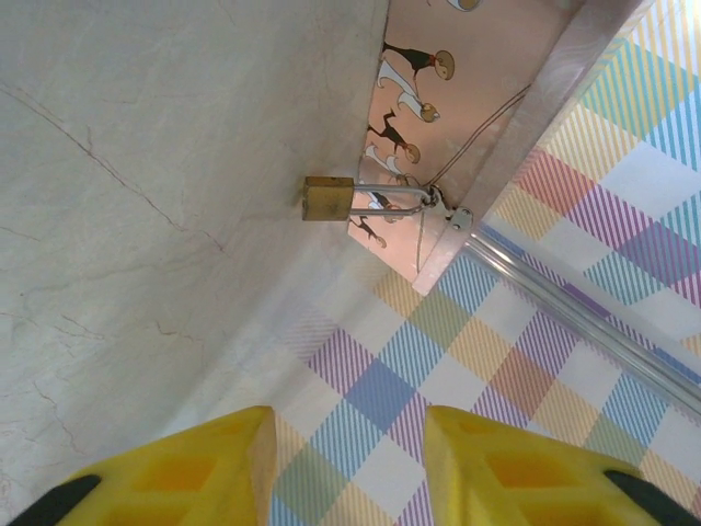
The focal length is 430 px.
- The pink tin at (x=471, y=76), left or right of the fingertips, and how much? Tell me briefly.
- About 0.054 m right, I think.
- Robot, how far forward along the gripper's pointing direction is the pink tin at (x=471, y=76) from your fingertips? Tell me briefly.
- Roughly 0.130 m ahead of the tips.
- For alignment with the pink tin at (x=471, y=76), how much vertical motion in the tool frame does the gripper need? Tell me briefly.
- Estimate: 0.065 m up.
